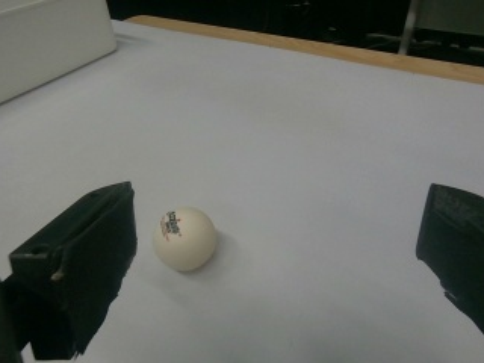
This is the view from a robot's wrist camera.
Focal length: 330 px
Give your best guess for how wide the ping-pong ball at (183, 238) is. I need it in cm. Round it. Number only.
4

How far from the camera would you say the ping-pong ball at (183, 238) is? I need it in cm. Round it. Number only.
19

